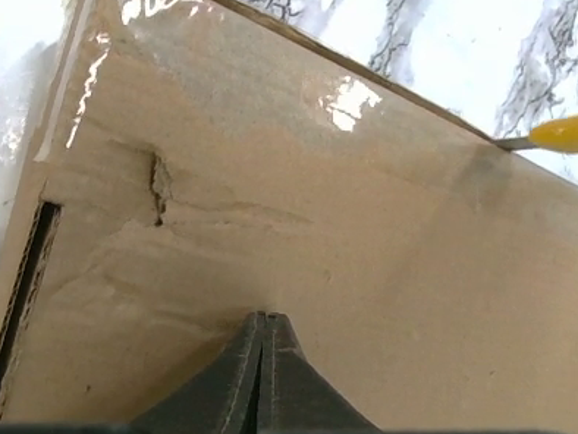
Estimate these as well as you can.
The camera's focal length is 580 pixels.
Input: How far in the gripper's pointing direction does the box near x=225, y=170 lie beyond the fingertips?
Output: 3.2 cm
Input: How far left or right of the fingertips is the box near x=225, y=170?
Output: 1.1 cm to the left
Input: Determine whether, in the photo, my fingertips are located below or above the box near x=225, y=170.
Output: below
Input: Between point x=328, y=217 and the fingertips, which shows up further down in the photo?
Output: the fingertips
